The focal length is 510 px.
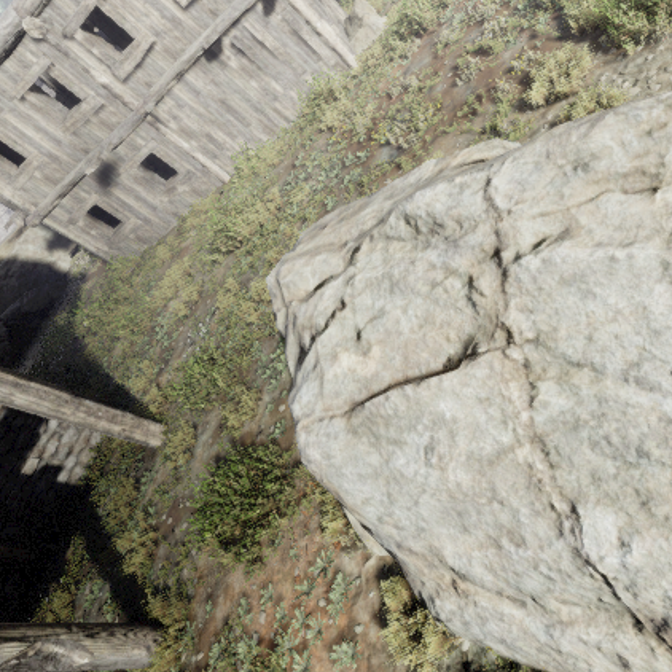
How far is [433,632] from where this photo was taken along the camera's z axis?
4.78 metres

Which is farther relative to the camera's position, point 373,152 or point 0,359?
point 0,359

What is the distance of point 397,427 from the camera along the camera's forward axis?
13.7ft

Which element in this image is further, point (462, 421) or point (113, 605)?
point (113, 605)

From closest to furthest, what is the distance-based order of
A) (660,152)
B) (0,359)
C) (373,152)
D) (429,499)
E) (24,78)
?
(660,152) < (429,499) < (373,152) < (24,78) < (0,359)

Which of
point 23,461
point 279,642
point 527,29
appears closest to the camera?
point 279,642

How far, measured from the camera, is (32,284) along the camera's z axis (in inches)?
813

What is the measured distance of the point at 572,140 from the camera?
326cm

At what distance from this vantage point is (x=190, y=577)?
7482 mm

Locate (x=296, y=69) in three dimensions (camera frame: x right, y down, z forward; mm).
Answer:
(-907, -6385, 11586)

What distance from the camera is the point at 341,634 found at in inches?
219

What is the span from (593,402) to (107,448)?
32.1 feet

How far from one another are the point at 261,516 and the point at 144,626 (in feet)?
6.30

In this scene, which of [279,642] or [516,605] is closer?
[516,605]

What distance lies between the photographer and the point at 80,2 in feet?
34.5

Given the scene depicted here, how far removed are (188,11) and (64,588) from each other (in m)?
11.2

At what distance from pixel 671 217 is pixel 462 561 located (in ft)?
9.65

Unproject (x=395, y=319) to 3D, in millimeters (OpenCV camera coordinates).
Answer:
(536, -166, 4402)

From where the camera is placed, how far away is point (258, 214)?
1120cm

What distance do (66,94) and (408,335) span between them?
14.2 m

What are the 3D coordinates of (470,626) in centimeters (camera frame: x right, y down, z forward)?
(111, 229, 432)

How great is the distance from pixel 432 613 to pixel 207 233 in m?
10.1

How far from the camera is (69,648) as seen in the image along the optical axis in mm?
6483
